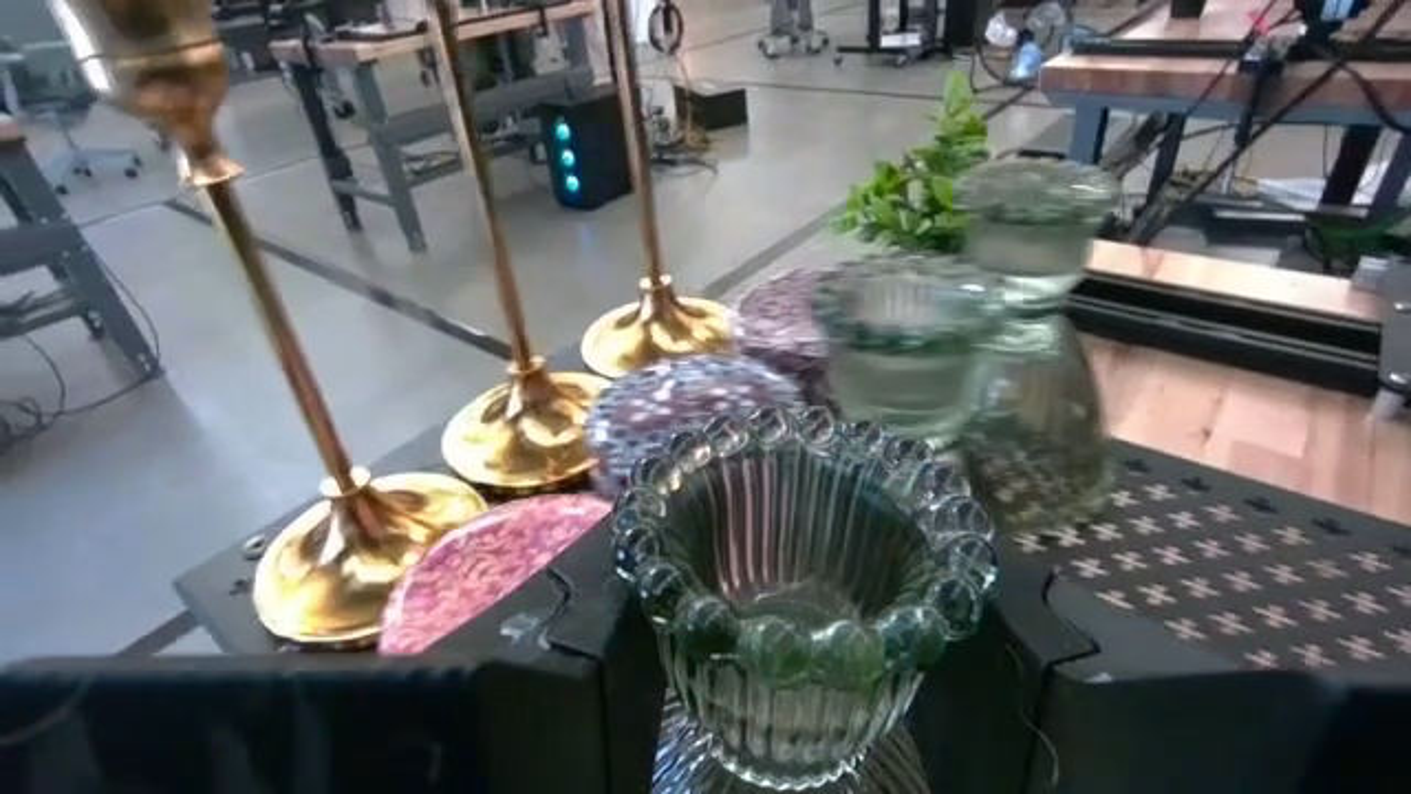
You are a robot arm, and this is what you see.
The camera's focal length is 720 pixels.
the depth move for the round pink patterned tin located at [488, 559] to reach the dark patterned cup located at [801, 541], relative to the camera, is closer
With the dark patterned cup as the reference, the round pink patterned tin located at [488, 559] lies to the left in the picture.
